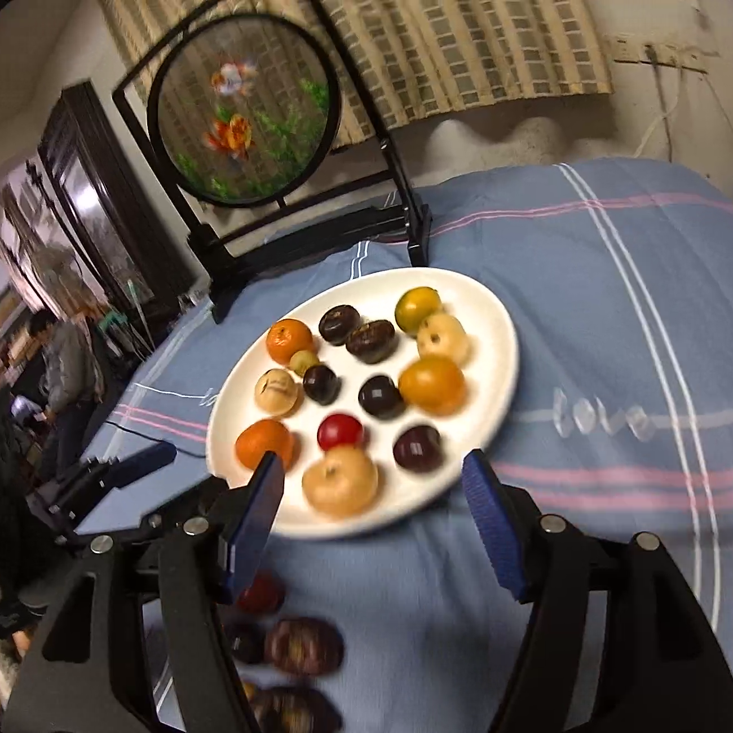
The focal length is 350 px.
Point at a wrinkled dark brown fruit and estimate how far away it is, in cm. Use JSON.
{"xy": [372, 340], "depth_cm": 27.4}
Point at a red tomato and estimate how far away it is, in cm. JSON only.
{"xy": [262, 592], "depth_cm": 16.5}
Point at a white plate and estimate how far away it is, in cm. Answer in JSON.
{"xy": [504, 361], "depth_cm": 20.3}
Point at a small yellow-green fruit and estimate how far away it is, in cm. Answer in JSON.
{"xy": [303, 361], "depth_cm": 28.9}
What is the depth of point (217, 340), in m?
0.460
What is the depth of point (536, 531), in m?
0.072
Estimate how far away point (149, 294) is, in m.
1.396
